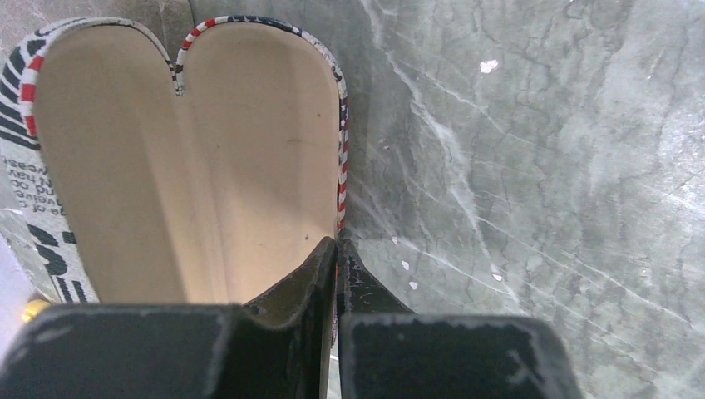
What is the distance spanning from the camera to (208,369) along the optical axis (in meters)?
0.031

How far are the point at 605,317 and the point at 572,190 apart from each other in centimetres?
5.4

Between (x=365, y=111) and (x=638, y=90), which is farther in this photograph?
(x=365, y=111)

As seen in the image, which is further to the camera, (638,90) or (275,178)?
(275,178)

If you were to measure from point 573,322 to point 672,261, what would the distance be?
4.0 centimetres

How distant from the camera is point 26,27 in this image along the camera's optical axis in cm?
12.4

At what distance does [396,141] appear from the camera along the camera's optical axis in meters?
0.129

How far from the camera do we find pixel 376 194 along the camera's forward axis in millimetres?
143

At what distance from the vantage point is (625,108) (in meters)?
0.099

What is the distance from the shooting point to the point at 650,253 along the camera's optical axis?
11.5 centimetres

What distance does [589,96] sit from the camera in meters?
0.101

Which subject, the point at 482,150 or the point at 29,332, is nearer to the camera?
the point at 29,332

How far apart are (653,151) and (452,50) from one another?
0.064m

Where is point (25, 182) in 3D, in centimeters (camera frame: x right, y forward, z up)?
(-7.3, 7.9, 0.4)

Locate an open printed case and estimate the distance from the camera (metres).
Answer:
(199, 158), 0.140 metres

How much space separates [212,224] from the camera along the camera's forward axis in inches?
6.24

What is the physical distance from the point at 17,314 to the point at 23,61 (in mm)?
370

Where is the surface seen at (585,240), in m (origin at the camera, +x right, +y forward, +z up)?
(0.079, 0.121, -0.013)
